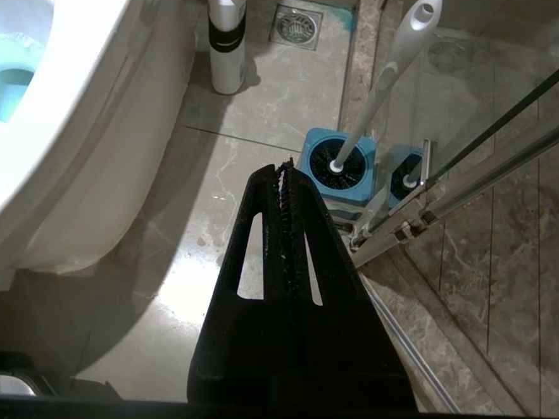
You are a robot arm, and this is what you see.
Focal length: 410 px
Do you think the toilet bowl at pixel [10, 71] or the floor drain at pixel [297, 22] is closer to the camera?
The toilet bowl is closer to the camera.

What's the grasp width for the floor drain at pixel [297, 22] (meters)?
I'd say 0.094 meters.

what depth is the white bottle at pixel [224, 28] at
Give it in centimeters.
It's roughly 62.3 centimeters from the lens.

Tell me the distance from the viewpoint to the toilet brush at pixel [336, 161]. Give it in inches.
21.7 inches from the camera.

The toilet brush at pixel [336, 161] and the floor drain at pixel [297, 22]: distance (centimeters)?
Around 43.6 centimeters, point to point.

